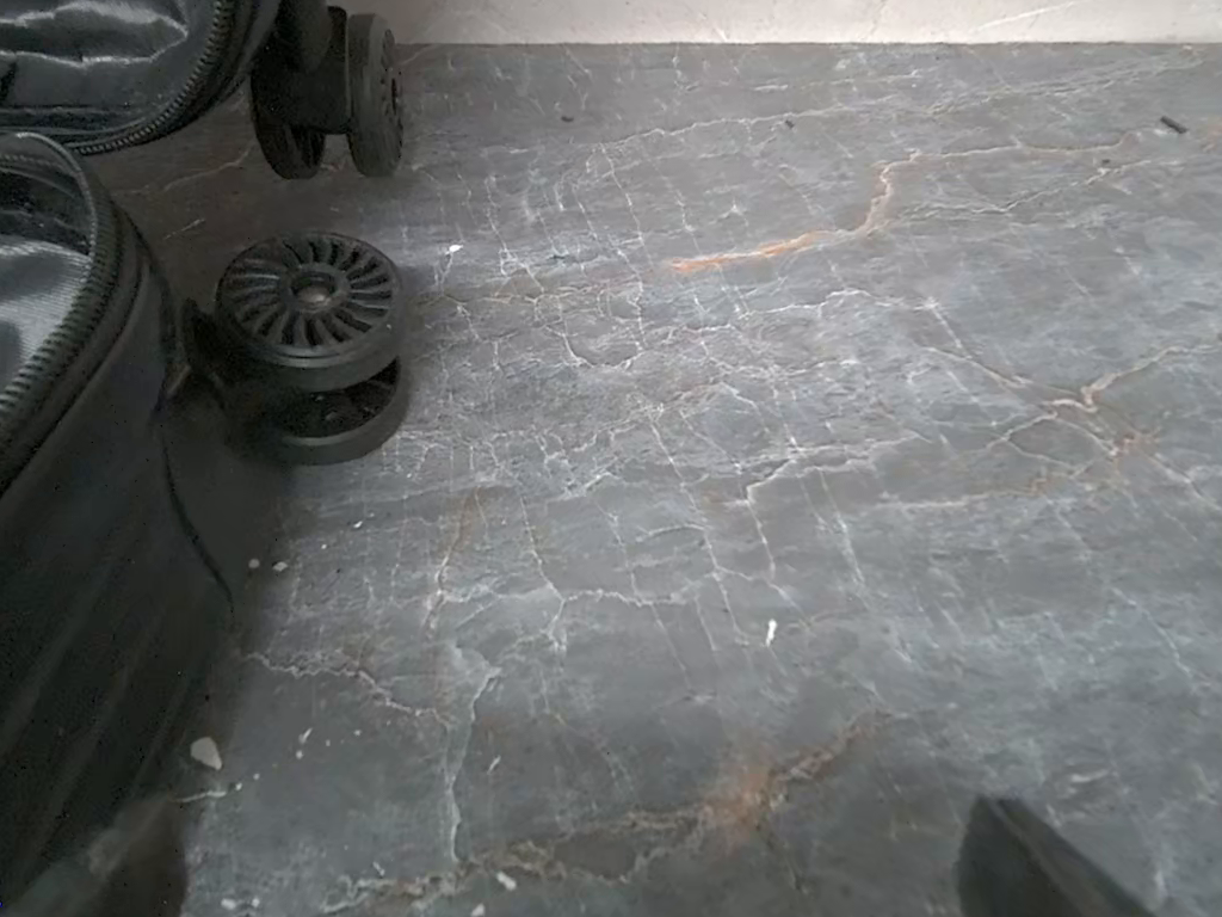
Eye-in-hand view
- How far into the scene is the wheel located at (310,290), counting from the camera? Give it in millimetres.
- Roughly 227 millimetres from the viewpoint.
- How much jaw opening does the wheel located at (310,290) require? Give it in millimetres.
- 48 millimetres
